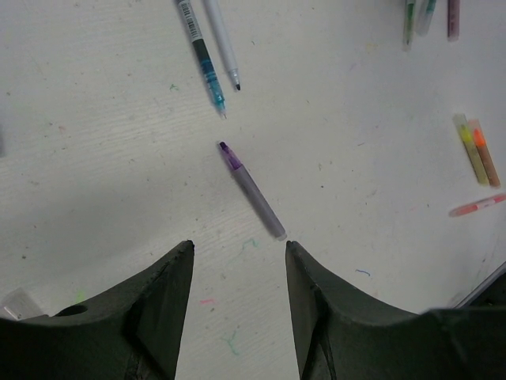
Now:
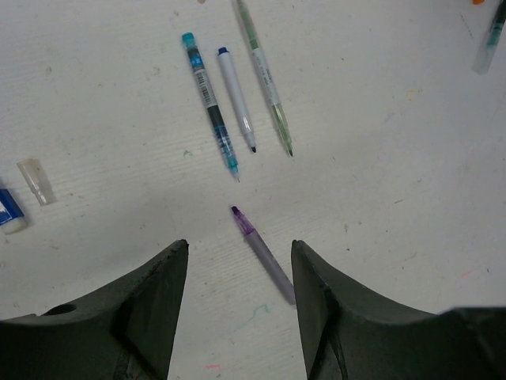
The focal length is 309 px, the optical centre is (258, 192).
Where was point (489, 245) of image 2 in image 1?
[429, 184]
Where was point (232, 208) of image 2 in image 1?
[220, 144]
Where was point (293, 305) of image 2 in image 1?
[277, 238]
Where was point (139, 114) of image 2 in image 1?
[122, 42]
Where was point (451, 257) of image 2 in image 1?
[401, 194]
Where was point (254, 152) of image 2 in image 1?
[238, 90]
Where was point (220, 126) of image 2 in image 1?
[206, 60]
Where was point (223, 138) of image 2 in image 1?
[209, 73]
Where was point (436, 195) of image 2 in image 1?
[390, 140]
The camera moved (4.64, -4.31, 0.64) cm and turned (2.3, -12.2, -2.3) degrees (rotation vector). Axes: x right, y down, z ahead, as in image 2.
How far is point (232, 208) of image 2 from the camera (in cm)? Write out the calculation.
In image 1: (220, 144)
Lens distortion: small
With the camera's turn undone = (220, 144) rotated by (-2.3, 12.2, 2.3) degrees = (288, 157)
Parallax in x = 288 - 232 = 56 px
Pixels from centre = 288 - 258 = 30 px
Depth = (focal length * move right - pixels from centre * move ahead) / parallax = (309 * 4.64 - 30 * 0.64) / 56 = (1433.76 - 19.2) / 56 = 1414.56 / 56 = 25.3 cm
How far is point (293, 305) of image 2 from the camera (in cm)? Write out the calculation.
In image 1: (277, 238)
Lens distortion: small
With the camera's turn undone = (277, 238) rotated by (-2.3, 12.2, 2.3) degrees = (343, 255)
Parallax in x = 343 - 293 = 50 px
Pixels from centre = 343 - 258 = 85 px
Depth = (focal length * move right - pixels from centre * move ahead) / parallax = (309 * 4.64 - 85 * 0.64) / 50 = (1433.76 - 54.4) / 50 = 1379.36 / 50 = 27.6 cm
